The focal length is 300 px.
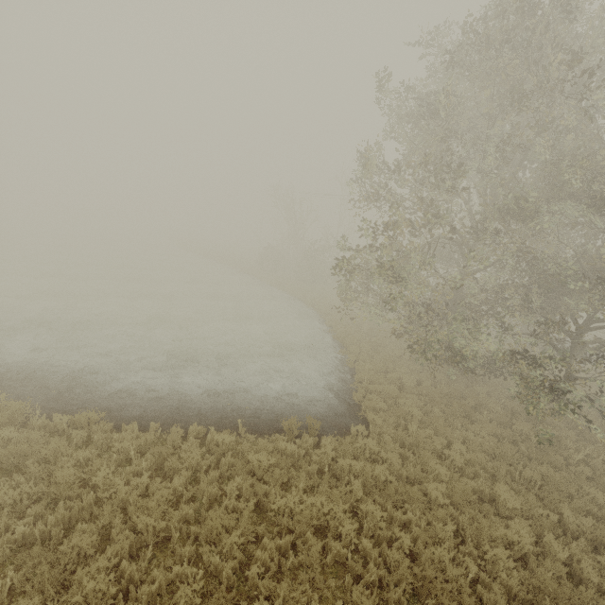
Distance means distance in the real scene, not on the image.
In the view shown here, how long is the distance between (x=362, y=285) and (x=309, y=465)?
11036 millimetres

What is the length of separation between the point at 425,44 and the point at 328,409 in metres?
14.9

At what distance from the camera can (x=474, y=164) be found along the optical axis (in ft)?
36.9

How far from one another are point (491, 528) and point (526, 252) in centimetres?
860

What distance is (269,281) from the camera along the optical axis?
32375 millimetres

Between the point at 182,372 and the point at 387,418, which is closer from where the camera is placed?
the point at 387,418

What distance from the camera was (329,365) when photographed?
14.8 meters

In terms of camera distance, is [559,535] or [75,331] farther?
[75,331]

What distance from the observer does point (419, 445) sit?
927 centimetres

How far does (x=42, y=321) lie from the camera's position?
14344mm

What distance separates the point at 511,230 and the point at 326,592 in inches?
460

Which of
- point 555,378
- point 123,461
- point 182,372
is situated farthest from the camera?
point 182,372

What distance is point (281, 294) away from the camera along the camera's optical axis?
28.4 m

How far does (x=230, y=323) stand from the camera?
1902 cm

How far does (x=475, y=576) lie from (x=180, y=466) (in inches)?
256

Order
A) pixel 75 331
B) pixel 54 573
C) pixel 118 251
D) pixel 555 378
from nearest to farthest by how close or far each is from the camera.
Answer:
pixel 54 573, pixel 555 378, pixel 75 331, pixel 118 251

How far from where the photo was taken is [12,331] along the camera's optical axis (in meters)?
12.8

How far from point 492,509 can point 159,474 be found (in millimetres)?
8192

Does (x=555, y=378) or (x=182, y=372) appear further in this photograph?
(x=182, y=372)

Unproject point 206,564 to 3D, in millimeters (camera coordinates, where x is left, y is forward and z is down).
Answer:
(1689, 5324, 4617)

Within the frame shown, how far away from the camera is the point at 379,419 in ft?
31.6

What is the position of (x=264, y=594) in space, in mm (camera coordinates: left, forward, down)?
(579, 4578, 4414)
